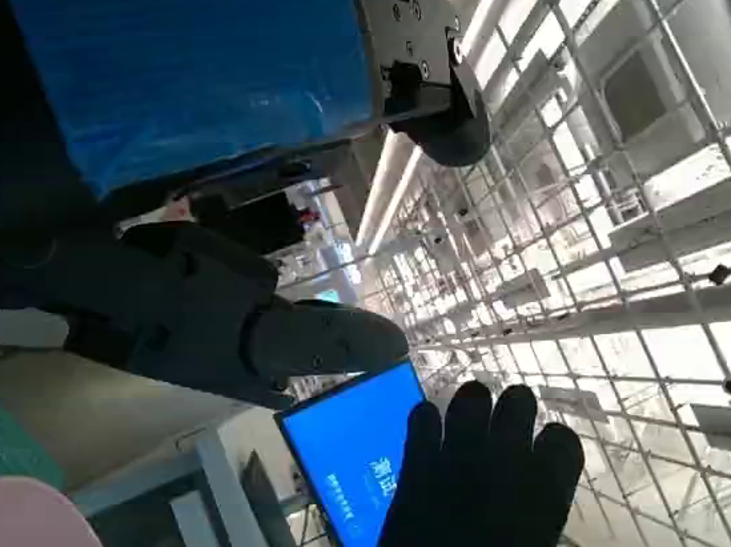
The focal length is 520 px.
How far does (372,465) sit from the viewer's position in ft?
3.677

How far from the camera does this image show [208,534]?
3.192 ft

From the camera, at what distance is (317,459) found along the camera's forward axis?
43.01 inches

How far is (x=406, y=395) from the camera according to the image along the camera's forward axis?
1118 mm

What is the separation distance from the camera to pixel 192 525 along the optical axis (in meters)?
0.976

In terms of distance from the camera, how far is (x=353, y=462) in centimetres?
111.0

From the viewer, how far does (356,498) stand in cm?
112.0
